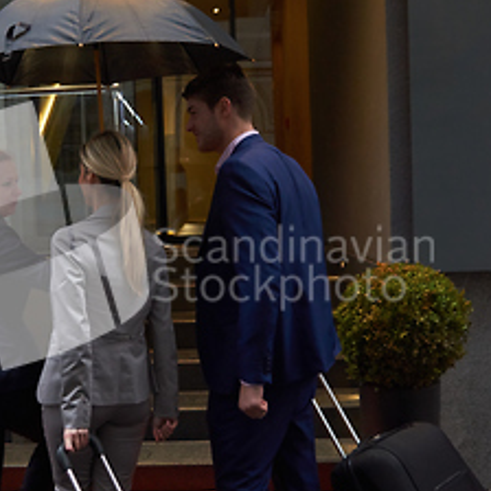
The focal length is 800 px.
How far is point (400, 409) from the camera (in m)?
3.777
